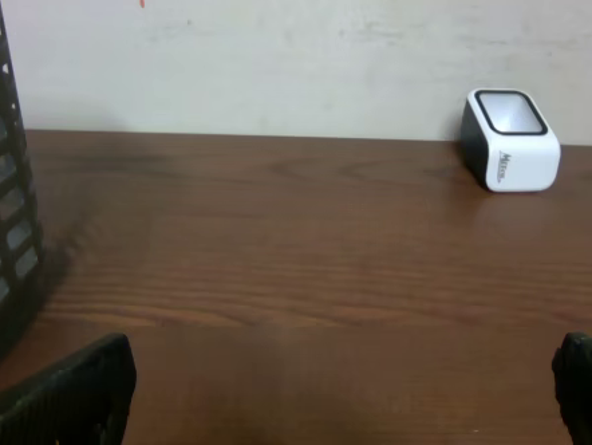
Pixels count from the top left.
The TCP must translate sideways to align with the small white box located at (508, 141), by 181 millimeters right.
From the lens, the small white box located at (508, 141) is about 469 millimeters away.
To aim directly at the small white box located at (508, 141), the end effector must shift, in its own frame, down.
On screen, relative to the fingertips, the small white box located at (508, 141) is higher.
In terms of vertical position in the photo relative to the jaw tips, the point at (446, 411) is further down.
